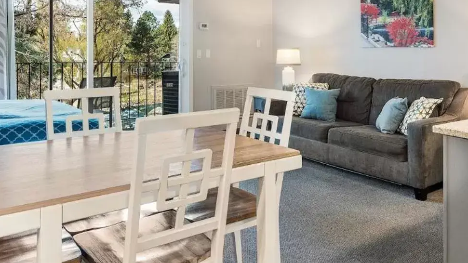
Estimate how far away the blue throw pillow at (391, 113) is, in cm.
409.8
